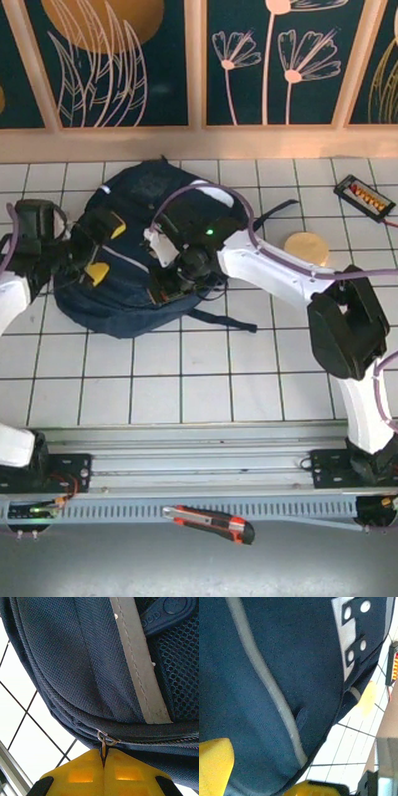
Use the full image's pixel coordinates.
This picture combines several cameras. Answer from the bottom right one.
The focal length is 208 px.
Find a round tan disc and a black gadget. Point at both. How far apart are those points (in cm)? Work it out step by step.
Round tan disc: pixel (367, 695), depth ≈ 51.1 cm
Black gadget: pixel (393, 661), depth ≈ 67.2 cm
Difference across the image ≈ 14.6 cm
Depth difference = 67.2 − 51.1 = 16.1 cm
Total distance = √(difference across the image² + depth difference²) = √(14.6² + 16.1²) = 21.7 cm
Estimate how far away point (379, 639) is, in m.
0.351
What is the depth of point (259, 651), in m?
0.142
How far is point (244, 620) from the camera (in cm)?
12.9
